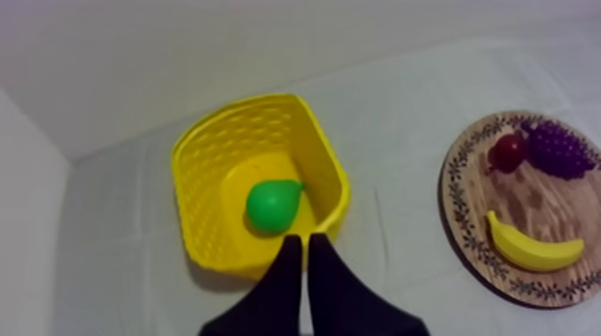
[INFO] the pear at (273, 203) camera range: 44.1 cm
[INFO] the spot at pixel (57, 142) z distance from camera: 59.1 cm
